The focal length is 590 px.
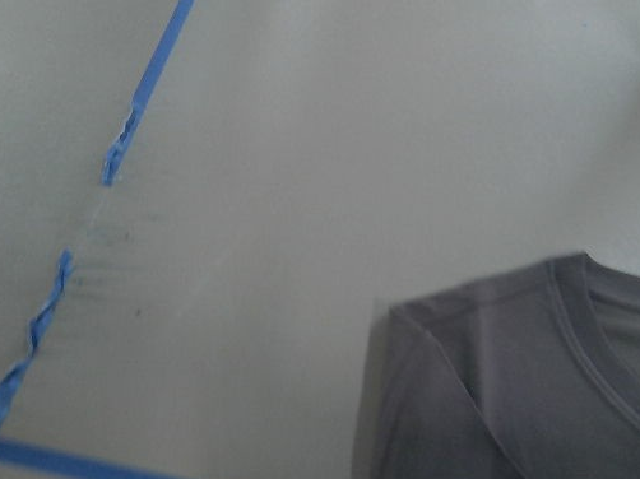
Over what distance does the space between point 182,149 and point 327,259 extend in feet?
0.362

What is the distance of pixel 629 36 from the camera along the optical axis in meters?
0.429

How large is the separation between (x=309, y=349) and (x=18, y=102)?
0.762 ft

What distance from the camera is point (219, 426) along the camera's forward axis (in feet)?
0.937

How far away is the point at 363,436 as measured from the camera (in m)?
0.286

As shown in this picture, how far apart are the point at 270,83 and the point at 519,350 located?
225 millimetres

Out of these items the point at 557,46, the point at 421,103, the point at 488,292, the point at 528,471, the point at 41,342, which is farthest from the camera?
the point at 557,46

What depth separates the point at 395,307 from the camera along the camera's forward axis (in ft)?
1.047

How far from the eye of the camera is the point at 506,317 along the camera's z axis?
0.319 m

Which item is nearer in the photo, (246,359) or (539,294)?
(246,359)

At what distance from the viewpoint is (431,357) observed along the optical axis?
30.6 centimetres

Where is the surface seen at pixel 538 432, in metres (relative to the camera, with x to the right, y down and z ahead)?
(0.110, 0.097, 0.290)

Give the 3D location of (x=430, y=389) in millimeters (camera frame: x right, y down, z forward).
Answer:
(56, 77, 298)

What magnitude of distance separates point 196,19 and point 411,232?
0.208 metres

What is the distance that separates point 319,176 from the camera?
357 mm

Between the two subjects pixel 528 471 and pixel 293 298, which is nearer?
pixel 528 471

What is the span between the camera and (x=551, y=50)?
16.43 inches

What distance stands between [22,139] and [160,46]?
0.104 meters

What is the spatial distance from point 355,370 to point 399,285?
55 millimetres

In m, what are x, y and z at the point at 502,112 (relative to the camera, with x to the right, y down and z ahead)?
(0.120, -0.083, 0.388)

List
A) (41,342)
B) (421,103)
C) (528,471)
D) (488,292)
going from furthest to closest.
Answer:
(421,103)
(488,292)
(41,342)
(528,471)

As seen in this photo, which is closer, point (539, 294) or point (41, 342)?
point (41, 342)

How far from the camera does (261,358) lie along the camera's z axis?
0.303 meters
